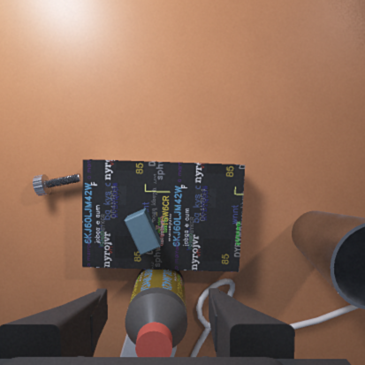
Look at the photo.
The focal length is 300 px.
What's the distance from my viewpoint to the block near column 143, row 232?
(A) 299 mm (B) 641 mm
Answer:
(A) 299 mm
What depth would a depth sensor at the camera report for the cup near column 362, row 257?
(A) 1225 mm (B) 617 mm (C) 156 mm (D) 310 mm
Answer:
(D) 310 mm
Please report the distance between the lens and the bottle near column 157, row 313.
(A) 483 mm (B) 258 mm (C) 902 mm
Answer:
(B) 258 mm
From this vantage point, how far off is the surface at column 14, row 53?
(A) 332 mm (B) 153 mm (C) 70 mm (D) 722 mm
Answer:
(A) 332 mm
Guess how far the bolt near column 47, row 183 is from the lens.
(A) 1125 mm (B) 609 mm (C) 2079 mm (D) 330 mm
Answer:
(D) 330 mm
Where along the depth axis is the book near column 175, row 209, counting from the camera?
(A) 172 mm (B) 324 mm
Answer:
(B) 324 mm
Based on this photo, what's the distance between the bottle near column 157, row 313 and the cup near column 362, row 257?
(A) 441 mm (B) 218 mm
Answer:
(B) 218 mm
